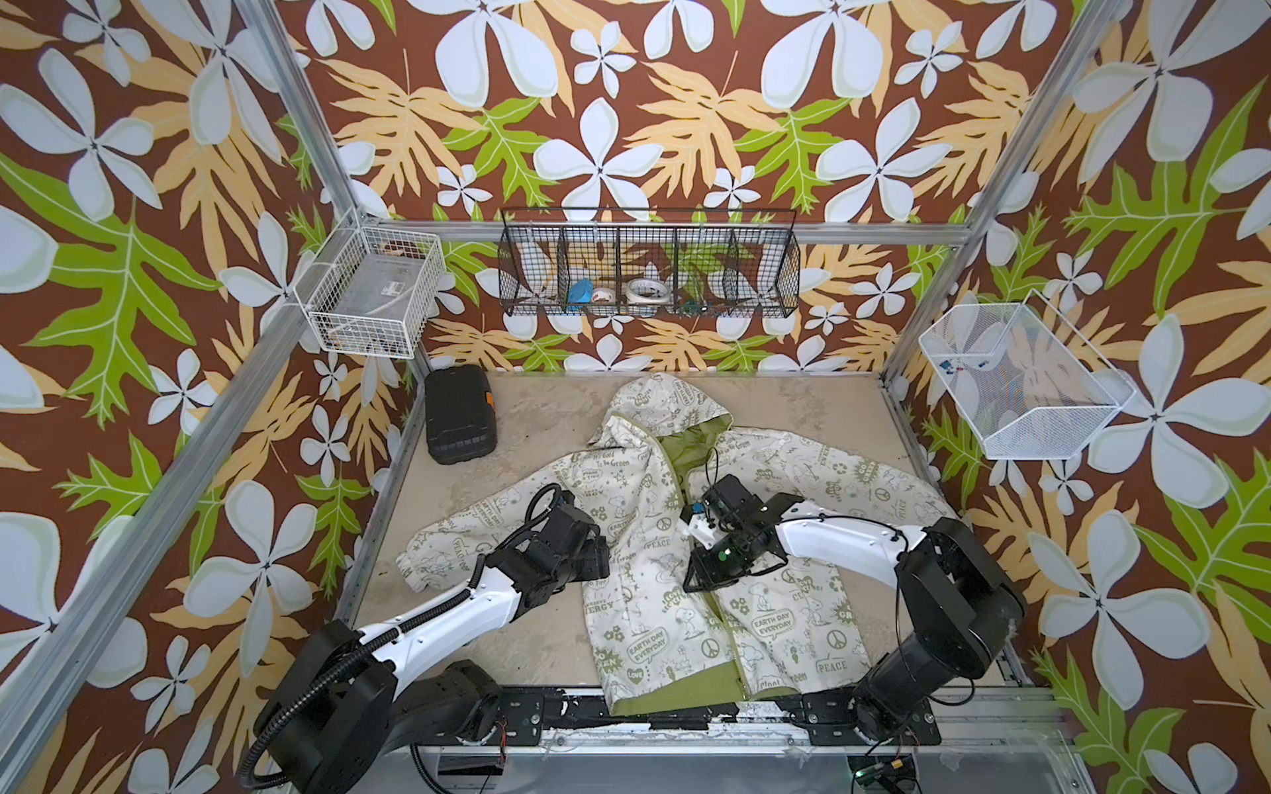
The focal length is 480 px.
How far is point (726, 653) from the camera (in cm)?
82.0
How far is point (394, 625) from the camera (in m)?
0.47
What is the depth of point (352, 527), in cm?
95.8
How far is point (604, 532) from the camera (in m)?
0.95
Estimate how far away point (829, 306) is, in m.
1.12
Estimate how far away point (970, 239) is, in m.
0.96
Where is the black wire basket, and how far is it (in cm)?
(657, 263), 101.2 cm
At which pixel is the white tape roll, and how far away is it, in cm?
(639, 290), 100.7 cm
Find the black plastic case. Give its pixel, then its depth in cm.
(459, 400), 110.6 cm
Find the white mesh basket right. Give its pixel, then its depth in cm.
(1003, 362), 89.2 cm
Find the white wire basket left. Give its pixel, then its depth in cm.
(371, 288), 87.3 cm
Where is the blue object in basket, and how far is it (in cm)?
(580, 292), 95.2 cm
